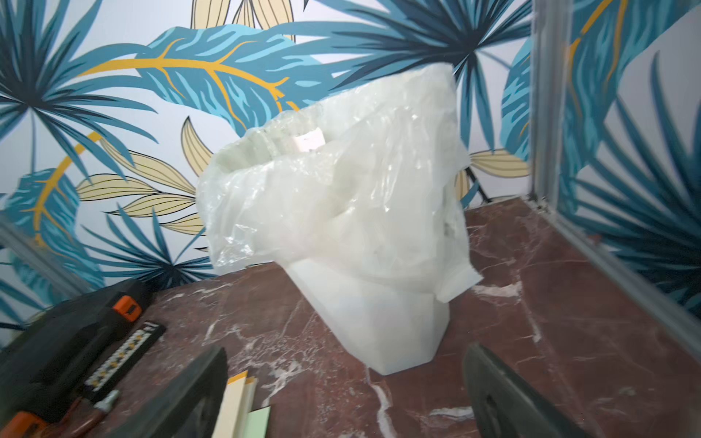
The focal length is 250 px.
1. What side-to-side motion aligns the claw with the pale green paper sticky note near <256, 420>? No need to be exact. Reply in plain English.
Probably 12 centimetres to the left.
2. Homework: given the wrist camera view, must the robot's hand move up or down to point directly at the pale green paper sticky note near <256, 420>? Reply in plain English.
Down in the wrist-cam view.
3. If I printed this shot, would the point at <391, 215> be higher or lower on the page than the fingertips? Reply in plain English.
The point at <391, 215> is higher in the shot.
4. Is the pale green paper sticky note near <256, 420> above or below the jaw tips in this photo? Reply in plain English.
In the photo, the pale green paper sticky note near <256, 420> is below the jaw tips.
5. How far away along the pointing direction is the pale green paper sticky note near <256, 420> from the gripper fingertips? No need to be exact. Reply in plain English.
Approximately 11 centimetres.
